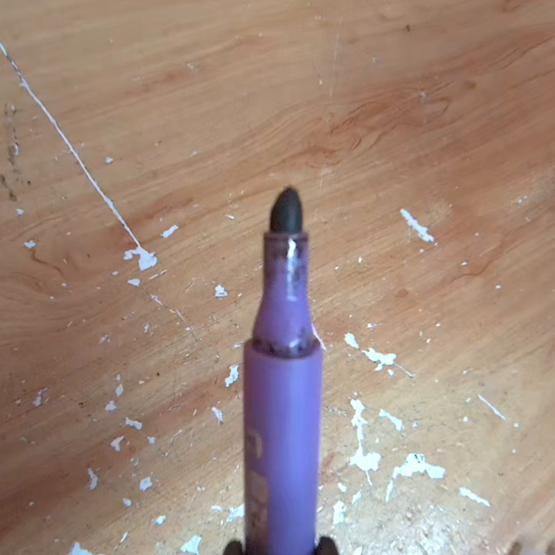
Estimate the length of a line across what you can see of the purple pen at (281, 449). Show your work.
Physical span ≈ 1.4 cm
Endpoints: (244, 448), (319, 451)
Span in pixels = √((319 - 244)² + (451 - 448)²) = 75 px
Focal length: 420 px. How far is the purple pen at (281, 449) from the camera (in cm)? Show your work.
Distance from the camera = focal length · physical span / span in pixels = 420 · 1.4 / 75 = 7.8 cm
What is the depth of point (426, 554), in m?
0.223
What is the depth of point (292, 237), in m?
0.071
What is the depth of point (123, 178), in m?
0.241
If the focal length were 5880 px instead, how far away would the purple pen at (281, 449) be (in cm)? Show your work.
Distance from the camera = focal length · physical span / span in pixels = 5880 · 1.4 / 75 = 109.8 cm
